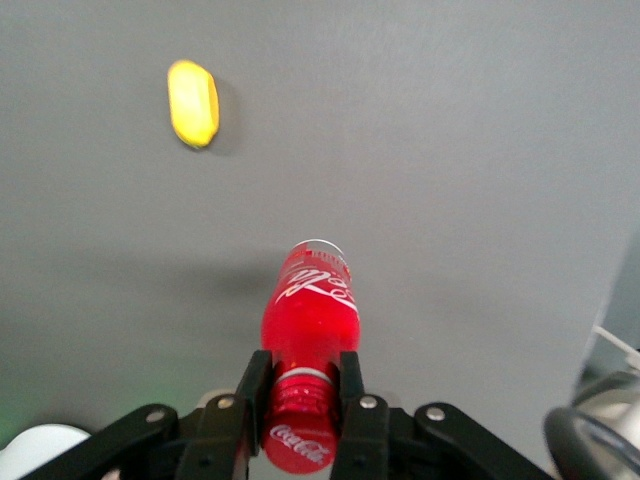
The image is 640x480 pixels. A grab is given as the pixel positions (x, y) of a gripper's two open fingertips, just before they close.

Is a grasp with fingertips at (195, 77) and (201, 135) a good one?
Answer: No

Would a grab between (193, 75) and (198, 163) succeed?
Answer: No

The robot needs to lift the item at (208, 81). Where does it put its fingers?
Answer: [[194, 61], [202, 150]]

